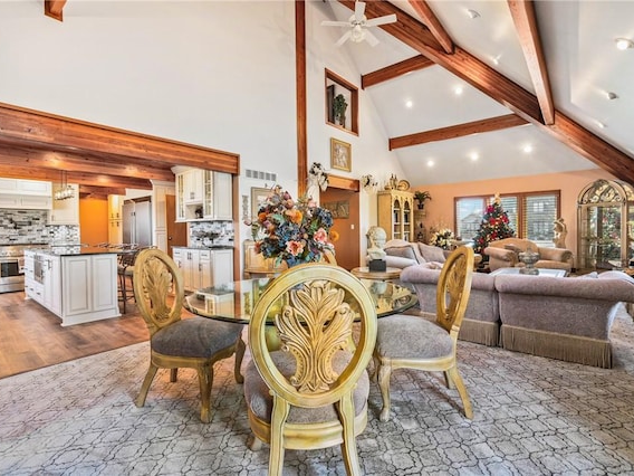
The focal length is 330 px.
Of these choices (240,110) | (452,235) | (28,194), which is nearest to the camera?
(240,110)

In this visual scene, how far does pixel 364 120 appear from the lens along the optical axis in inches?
312

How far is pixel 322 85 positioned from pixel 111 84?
415cm

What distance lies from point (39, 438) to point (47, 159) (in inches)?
196

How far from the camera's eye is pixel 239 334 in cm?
218

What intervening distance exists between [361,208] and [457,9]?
4305 mm

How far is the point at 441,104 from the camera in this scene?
24.0 feet

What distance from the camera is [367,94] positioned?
8.01m

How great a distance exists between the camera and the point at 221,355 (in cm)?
203

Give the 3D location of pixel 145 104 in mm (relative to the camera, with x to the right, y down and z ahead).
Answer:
(-2171, -1687, 4043)

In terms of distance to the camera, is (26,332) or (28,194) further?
(28,194)

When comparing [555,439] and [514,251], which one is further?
[514,251]

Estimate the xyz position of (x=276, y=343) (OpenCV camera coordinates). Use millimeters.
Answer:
(-264, 676, 2083)

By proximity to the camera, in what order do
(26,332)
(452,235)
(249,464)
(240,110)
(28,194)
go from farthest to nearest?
(452,235) → (28,194) → (240,110) → (26,332) → (249,464)

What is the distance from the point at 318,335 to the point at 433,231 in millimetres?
8440

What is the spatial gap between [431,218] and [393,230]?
1.73m

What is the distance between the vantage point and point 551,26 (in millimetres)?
3408

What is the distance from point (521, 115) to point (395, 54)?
115 inches

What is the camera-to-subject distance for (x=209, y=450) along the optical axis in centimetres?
167

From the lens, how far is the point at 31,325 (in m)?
3.81

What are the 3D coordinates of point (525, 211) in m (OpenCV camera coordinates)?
(4.87, -0.62, 7.86)

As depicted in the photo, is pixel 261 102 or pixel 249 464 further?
pixel 261 102

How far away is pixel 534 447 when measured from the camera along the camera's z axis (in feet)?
5.66
